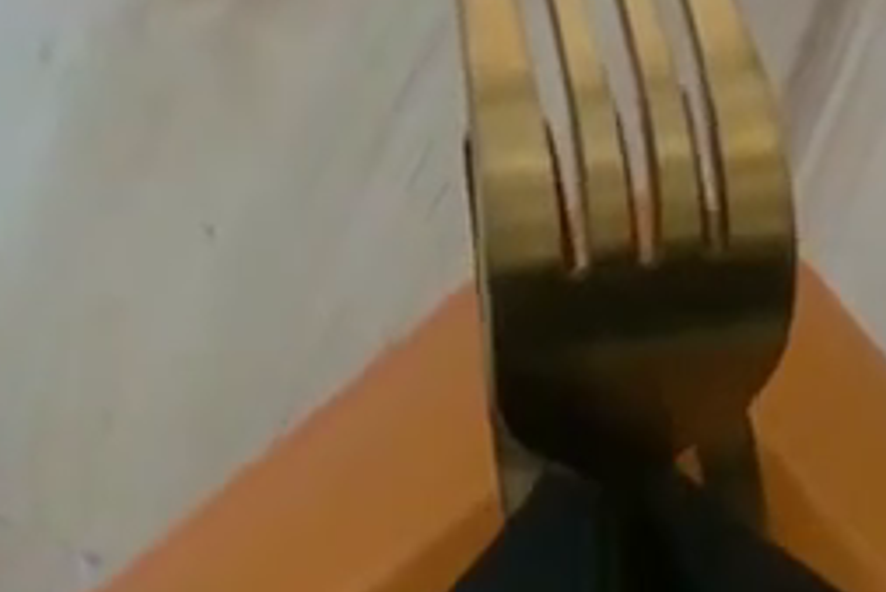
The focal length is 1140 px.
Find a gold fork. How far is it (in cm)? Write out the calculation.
Location: (632, 274)
Edge pixels: (470, 128), (773, 98)
Size in pixels = √((773 − 470)² + (128 − 98)²) = 304 px
Physical size ≈ 2.5 cm
Depth = focal length × physical size ÷ size in pixels = 1140 × 2.5 ÷ 304 = 9.4 cm
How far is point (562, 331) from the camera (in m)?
0.10
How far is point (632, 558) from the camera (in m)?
0.09
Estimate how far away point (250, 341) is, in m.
0.18
